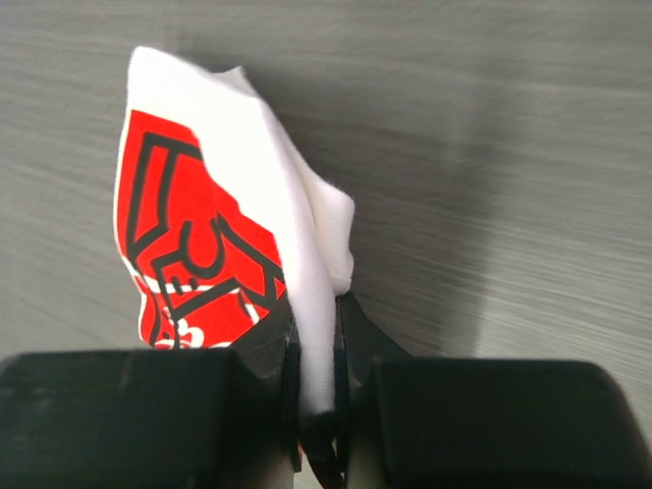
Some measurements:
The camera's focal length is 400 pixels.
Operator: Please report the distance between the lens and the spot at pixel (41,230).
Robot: From the lens, the spot at pixel (41,230) is about 380mm away.
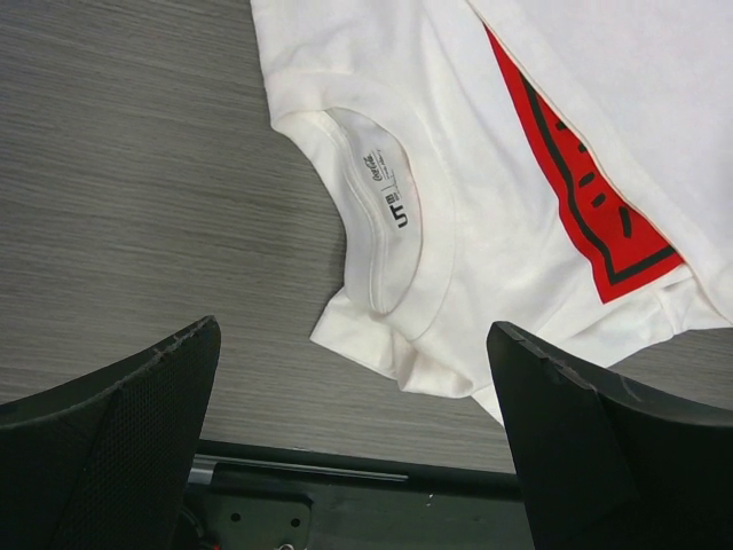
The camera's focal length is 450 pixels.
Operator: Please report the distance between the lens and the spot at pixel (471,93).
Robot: From the lens, the spot at pixel (471,93) is about 293mm away.
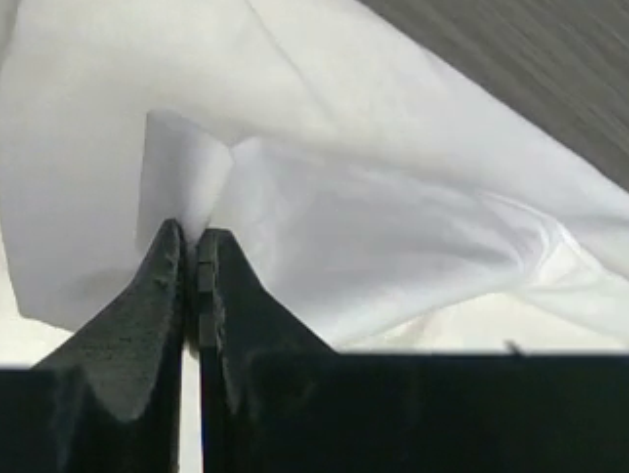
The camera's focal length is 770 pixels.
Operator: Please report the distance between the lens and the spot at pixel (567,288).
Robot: From the lens, the spot at pixel (567,288) is about 403mm away.
